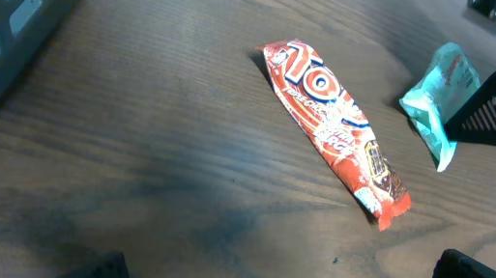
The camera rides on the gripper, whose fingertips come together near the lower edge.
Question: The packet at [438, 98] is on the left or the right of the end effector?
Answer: right

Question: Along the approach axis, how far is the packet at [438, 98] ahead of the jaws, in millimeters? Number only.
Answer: 208

